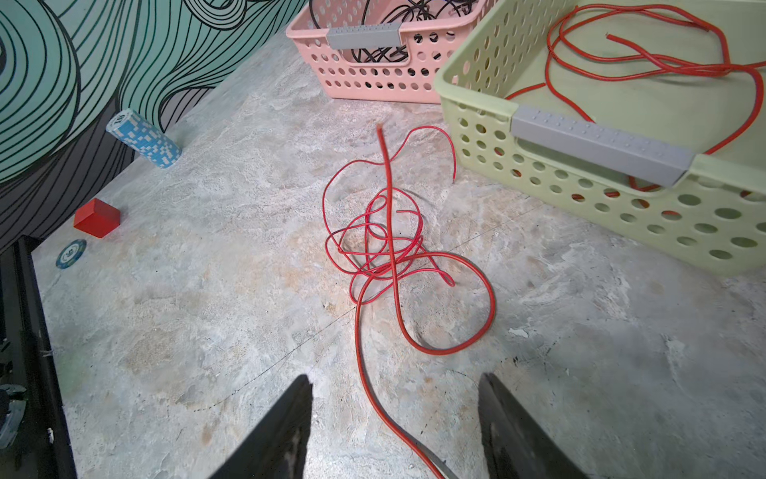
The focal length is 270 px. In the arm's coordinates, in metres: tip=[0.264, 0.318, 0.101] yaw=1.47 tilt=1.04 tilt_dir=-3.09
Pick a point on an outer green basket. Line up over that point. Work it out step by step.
Outer green basket: pixel (698, 220)
Spot straight below the gripper: (429, 399)
Gap right in the image ≈ 0.153 m
Gap up in the image ≈ 0.072 m
Image right, in the arm's axes = (cos(yaw), sin(yaw)) = (cos(1.47), sin(1.47)) = (0.101, 0.995)
Image up, in the arm's axes = (-sin(yaw), cos(yaw)) = (-0.995, 0.101)
Move = gap right * image right + gap up * image up = 0.153 * (0.101, 0.995) + 0.072 * (-0.995, 0.101) = (-0.056, 0.160) m
Target = tip + move = (0.264, 0.318) + (-0.056, 0.160) = (0.208, 0.478) m
Distance to move = sqrt((-0.056)^2 + 0.160^2) = 0.170 m
Already lined up (within 0.02 m)? 0.170 >= 0.02, so no
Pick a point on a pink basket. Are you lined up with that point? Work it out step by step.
Pink basket: pixel (387, 82)
Spot straight below the gripper: (429, 399)
Gap right in the image ≈ -0.019 m
Gap up in the image ≈ 0.283 m
Image right, in the arm's axes = (cos(yaw), sin(yaw)) = (cos(1.47), sin(1.47)) = (0.101, 0.995)
Image up, in the arm's axes = (-sin(yaw), cos(yaw)) = (-0.995, 0.101)
Move = gap right * image right + gap up * image up = -0.019 * (0.101, 0.995) + 0.283 * (-0.995, 0.101) = (-0.284, 0.010) m
Target = tip + move = (0.264, 0.318) + (-0.284, 0.010) = (-0.020, 0.328) m
Distance to move = sqrt((-0.284)^2 + 0.010^2) = 0.284 m
Lined up (within 0.02 m)? 0.284 >= 0.02, so no
